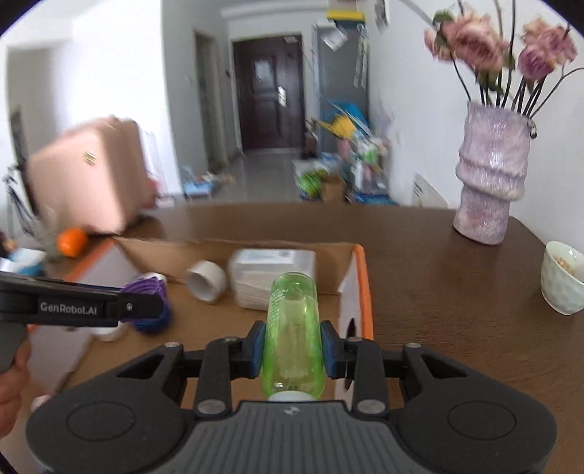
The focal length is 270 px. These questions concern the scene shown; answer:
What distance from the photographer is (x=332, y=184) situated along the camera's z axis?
6.835ft

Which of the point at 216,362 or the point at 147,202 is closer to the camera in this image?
the point at 216,362

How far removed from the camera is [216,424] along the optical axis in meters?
0.05

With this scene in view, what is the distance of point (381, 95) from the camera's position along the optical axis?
1.82m

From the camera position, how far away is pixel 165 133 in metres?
2.23

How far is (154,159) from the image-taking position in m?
2.37

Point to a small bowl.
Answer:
[562, 279]

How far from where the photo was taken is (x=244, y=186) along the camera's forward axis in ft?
9.77

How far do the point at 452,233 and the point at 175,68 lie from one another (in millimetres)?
2928

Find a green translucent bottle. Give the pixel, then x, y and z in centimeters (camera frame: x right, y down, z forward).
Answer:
(292, 328), at (0.0, 2.9, 12.0)

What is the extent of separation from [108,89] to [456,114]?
9.980ft

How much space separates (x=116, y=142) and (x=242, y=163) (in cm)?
366.5

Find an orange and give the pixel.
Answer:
[72,241]

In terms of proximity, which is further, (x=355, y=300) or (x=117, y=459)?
(x=355, y=300)

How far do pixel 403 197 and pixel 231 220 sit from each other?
4.305 feet

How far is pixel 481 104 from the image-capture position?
28.1cm

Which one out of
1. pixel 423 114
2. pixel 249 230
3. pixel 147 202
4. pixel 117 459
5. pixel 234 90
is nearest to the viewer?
pixel 117 459

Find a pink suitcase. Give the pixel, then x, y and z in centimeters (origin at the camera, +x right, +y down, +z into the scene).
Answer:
(86, 175), at (-39.6, -16.9, 38.7)

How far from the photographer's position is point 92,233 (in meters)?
0.47

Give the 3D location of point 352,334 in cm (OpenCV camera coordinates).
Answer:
(4.7, 5.7, 20.9)

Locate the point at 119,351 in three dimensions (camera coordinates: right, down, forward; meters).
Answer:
(-0.188, 0.096, 0.238)
